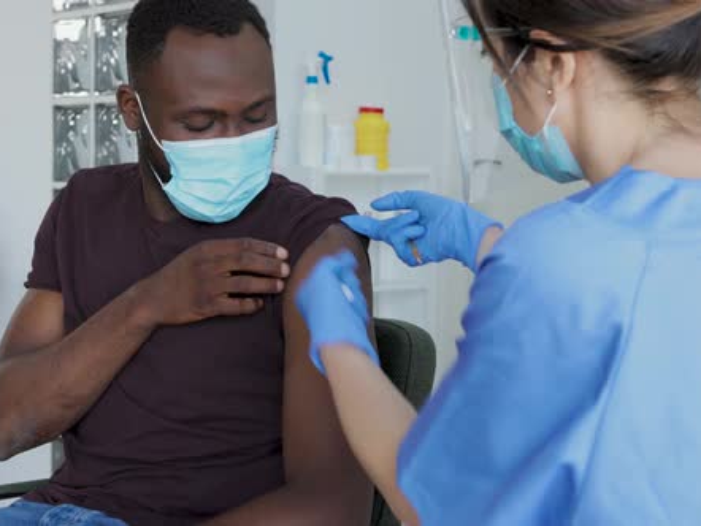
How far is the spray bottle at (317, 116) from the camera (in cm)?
246.3
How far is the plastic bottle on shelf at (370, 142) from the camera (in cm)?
256.2
